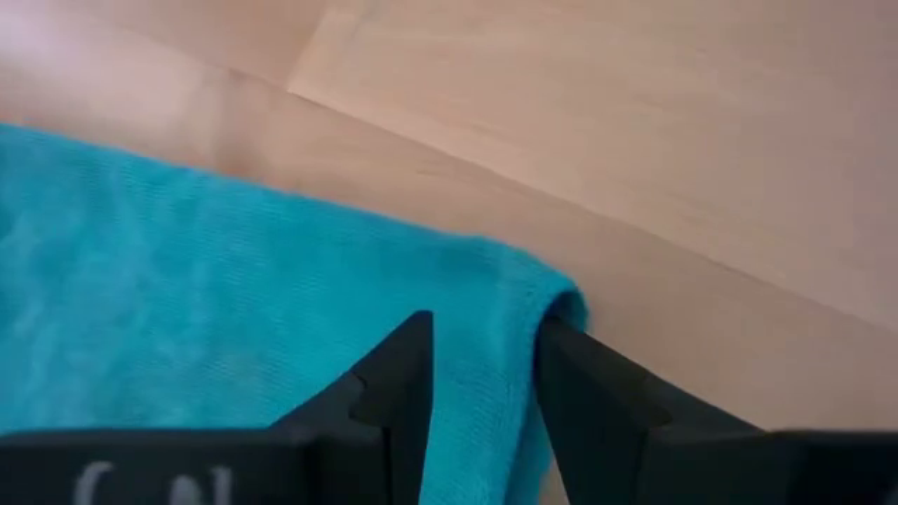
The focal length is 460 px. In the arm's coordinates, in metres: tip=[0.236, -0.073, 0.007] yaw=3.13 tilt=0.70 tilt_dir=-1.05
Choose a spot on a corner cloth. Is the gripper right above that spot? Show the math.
Corner cloth: at (484, 330)
Going straight down, the gripper lands at: (517, 329)
Error right in the picture ≈ -0.008 m
Error up in the picture ≈ 0.000 m
Picture right, in the arm's axes = (cos(yaw), sin(yaw)) = (cos(3.13), sin(3.13)) = (-1.000, 0.012)
Picture up, in the arm's axes = (-sin(yaw), cos(yaw)) = (-0.012, -1.000)
Move = error right * picture right + error up * picture up = -0.008 * (-1.000, 0.012) + 0.000 * (-0.012, -1.000) = (0.008, 0.000) m
Target = tip + move = (0.236, -0.073) + (0.008, 0.000) = (0.244, -0.073) m
Length of the move = sqrt(0.008^2 + 0.000^2) = 0.008 m
Lined up (within 0.02 m)? 0.008 < 0.02, so yes
